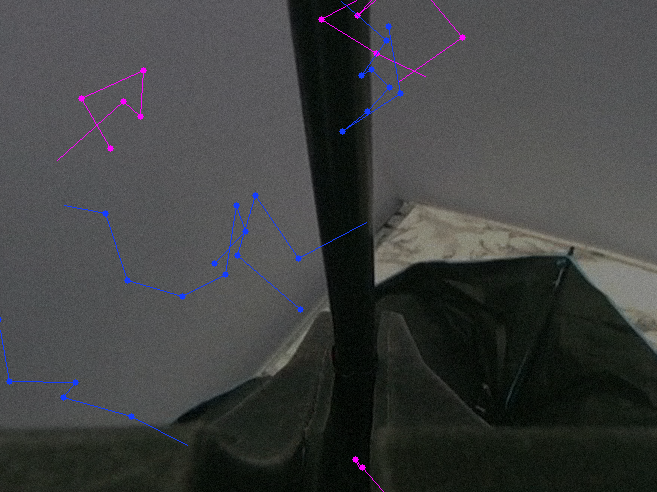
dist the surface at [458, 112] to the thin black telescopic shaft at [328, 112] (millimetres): 704
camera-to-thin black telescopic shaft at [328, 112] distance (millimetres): 66
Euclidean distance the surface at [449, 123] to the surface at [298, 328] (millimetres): 372
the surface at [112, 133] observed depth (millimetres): 673
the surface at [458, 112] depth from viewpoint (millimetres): 733
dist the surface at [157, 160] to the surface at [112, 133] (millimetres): 60
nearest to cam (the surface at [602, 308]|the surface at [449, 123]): surface at [602, 308]
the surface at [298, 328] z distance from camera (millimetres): 889
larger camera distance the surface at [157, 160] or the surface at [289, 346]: surface at [289, 346]
